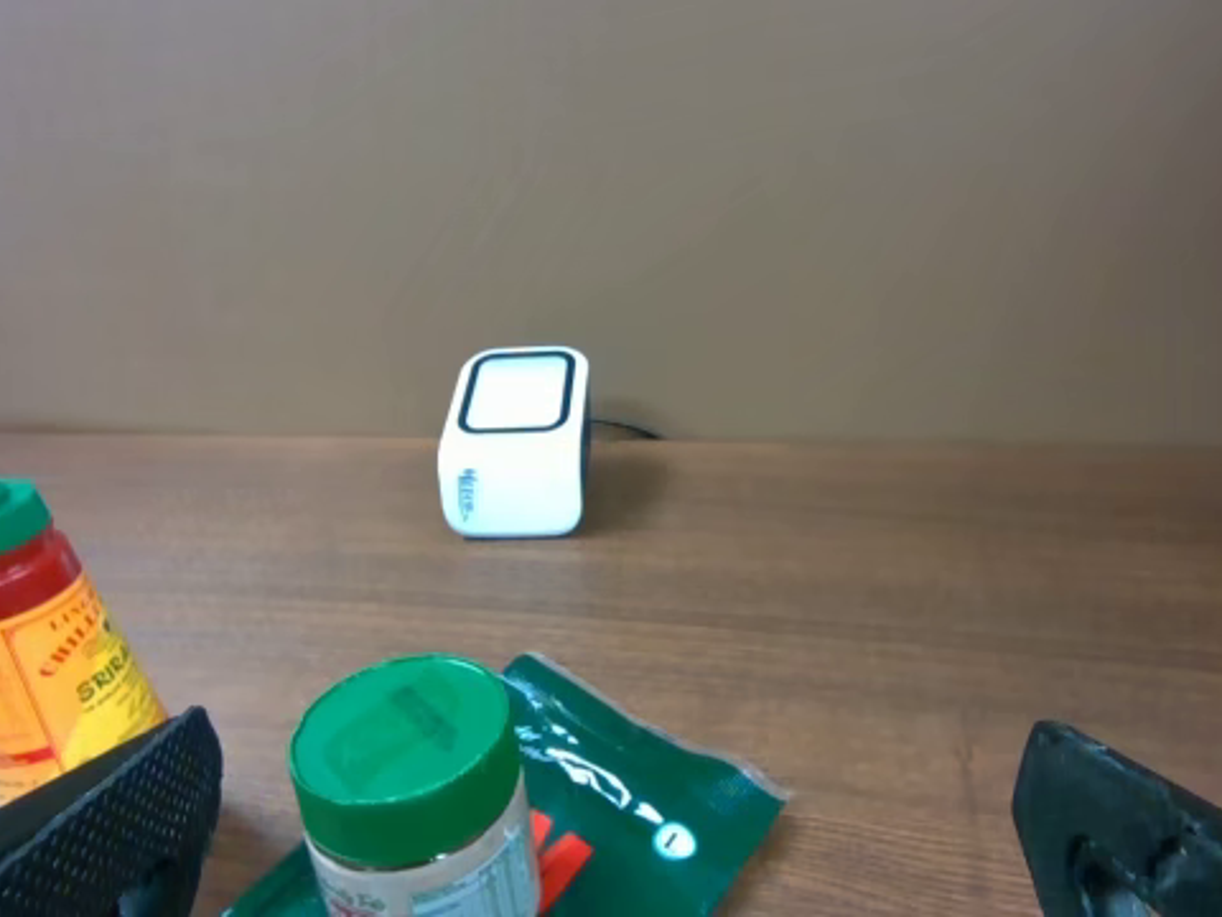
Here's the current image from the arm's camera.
### What's the depth to the white barcode scanner (cm)? Just the number.
52.4

### What's the depth to the jar located at (403, 755) (cm)? Just the number.
23.1

### What's the depth to the bottle located at (52, 696) (cm)? Just the number.
27.0

### Is the white barcode scanner's width under 6.2 centimeters?
no

### What is the distance between the bottle located at (52, 696) and the jar located at (403, 755), measured point to point (cm)? Just the number.
13.2

